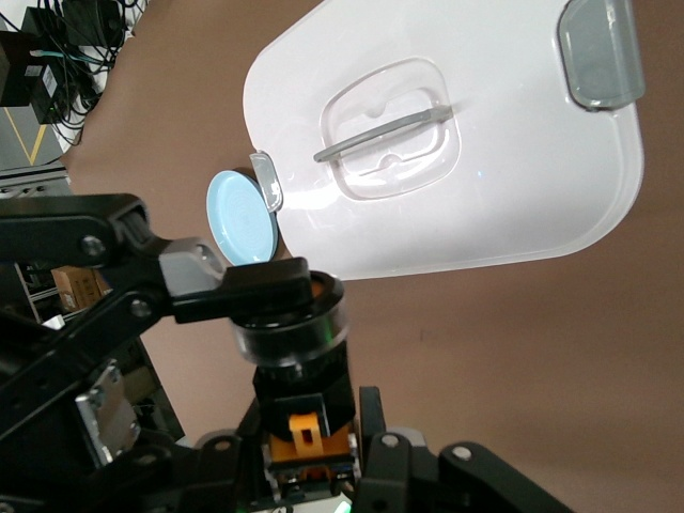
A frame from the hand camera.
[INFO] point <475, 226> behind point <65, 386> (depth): 172mm.
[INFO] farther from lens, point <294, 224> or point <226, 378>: Point <226, 378>.
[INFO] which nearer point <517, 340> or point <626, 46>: Point <626, 46>.
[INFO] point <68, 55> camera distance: 911mm.
